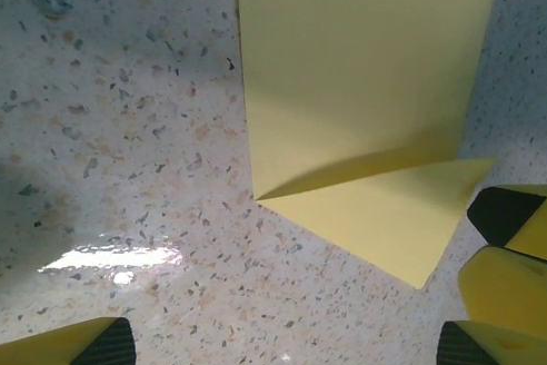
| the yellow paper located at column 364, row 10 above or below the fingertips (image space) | above |
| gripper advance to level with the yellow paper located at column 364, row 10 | 7.5 centimeters |
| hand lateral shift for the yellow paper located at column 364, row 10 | 2.4 centimeters right |
